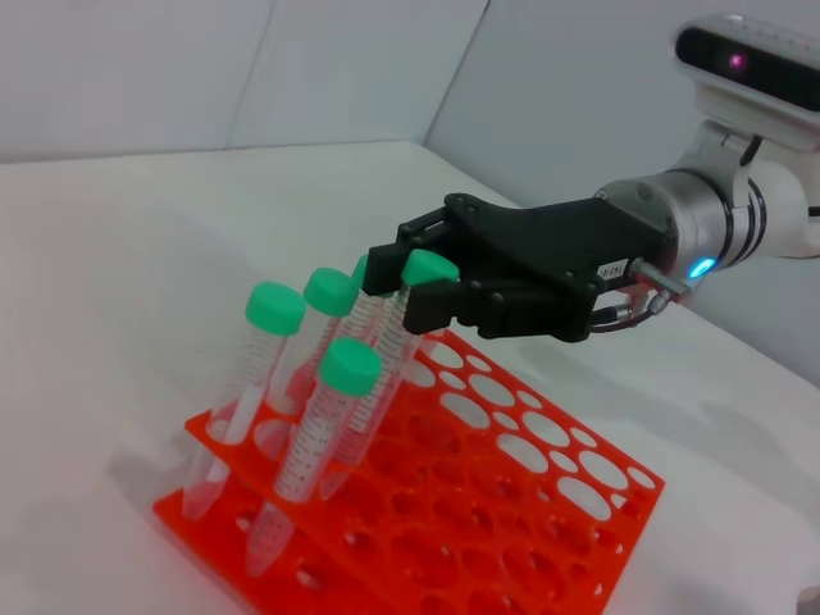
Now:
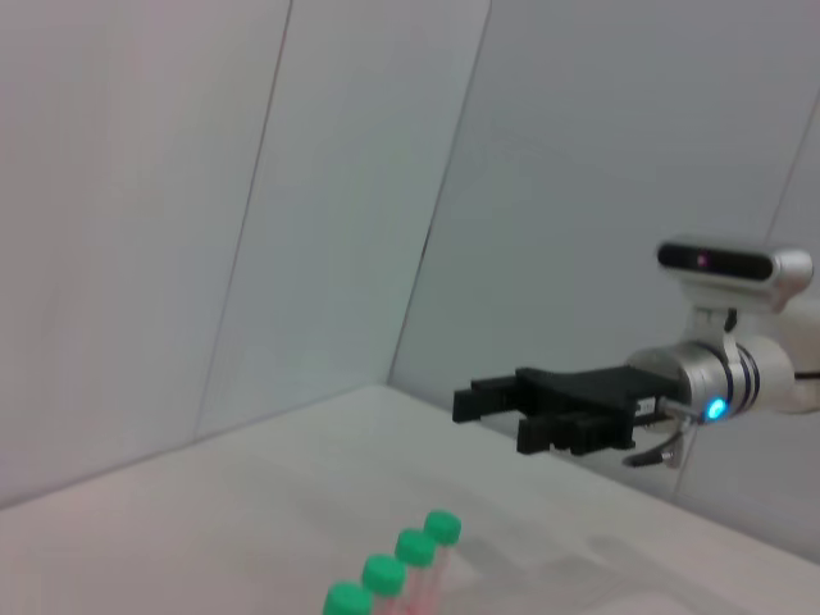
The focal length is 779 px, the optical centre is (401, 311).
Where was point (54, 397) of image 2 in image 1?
[88, 59]
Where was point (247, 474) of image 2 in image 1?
[274, 192]
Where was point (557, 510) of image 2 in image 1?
hidden
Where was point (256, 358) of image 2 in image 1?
[297, 78]
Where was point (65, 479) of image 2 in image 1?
[94, 153]
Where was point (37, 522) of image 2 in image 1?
[64, 183]
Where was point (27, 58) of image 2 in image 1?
out of view
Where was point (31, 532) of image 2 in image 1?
[57, 191]
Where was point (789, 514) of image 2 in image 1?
[797, 336]
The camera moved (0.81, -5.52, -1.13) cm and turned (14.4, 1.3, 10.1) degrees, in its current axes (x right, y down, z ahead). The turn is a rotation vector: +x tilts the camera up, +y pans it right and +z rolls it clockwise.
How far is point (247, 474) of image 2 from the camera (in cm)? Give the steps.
Same point in image 1: (274, 192)
Lens distortion: small
With the camera's turn undone = (274, 192) rotated by (-14.4, -1.3, -10.1) degrees = (255, 414)
Parallax in y = 414 - 474 = -60 px
Pixels from centre = 414 - 311 = 103 px
Depth = (focal length × move down - pixels from centre × move ahead) / parallax = (779 × (-5.52) - 103 × (-1.13)) / (-60) = (-4300.08 - (-116.39)) / (-60) = -4183.69 / (-60) = 69.7 cm
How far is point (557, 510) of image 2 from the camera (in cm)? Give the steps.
Same point in image 1: hidden, so can't triangulate
Depth by eye ≈ 82.3 cm
